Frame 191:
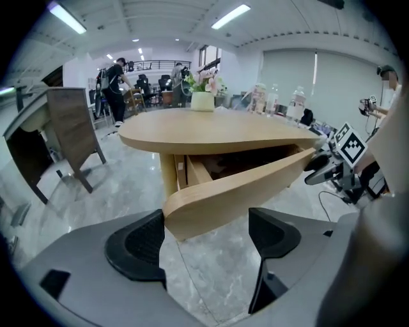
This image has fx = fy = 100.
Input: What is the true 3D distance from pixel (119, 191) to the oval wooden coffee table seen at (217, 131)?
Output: Somewhere around 29.7 inches.
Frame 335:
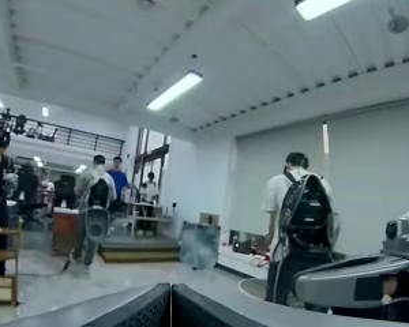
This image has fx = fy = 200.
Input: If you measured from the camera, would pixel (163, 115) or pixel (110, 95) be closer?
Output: Pixel (110, 95) is nearer the lens.
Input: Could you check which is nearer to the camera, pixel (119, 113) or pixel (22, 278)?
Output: Pixel (22, 278) sits closer.
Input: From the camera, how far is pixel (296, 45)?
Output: Looks like 81.1 inches.
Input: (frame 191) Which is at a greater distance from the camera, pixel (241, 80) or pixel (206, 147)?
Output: The more distant is pixel (241, 80).
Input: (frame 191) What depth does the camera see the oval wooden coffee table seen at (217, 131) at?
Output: It's about 5.9 inches away.
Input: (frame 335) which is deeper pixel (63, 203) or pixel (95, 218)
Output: That would be pixel (63, 203).
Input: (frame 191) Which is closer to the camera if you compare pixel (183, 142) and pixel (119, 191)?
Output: Pixel (183, 142) is closer.
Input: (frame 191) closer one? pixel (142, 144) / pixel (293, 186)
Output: I'd say pixel (142, 144).
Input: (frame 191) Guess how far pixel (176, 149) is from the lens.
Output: Roughly 4.2 inches from the viewpoint.
